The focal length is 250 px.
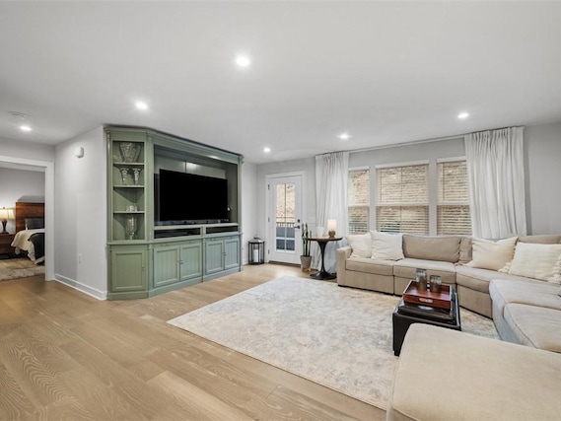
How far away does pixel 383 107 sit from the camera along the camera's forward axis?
120 inches

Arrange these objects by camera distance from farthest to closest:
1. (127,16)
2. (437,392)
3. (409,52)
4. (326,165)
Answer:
(326,165) → (409,52) → (127,16) → (437,392)

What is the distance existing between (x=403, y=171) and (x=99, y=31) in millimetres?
4618

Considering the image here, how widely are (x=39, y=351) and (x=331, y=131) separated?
4.19 meters

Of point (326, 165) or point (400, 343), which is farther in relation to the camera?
point (326, 165)

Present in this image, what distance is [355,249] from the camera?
14.0ft

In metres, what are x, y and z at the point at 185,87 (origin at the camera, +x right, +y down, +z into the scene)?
(-0.94, -1.23, 2.56)

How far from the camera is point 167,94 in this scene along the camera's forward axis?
107 inches

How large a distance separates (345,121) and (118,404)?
366 cm

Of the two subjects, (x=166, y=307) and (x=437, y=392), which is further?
(x=166, y=307)

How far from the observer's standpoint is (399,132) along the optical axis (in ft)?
13.0

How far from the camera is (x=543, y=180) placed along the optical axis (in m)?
3.59

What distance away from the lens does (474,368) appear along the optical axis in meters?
1.14

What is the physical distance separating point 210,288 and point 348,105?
339 centimetres

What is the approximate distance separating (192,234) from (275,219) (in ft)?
7.15

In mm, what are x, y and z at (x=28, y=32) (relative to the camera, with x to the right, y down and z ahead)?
(-1751, -1240, 1798)

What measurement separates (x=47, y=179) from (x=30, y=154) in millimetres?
480

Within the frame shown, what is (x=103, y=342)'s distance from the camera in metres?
2.44

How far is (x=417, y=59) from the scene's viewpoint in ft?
6.79

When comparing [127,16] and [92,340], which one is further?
[92,340]

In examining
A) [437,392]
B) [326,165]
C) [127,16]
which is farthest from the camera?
[326,165]

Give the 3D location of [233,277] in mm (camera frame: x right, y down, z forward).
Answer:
(-892, 1274, 4862)

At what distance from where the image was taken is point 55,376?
1.96m
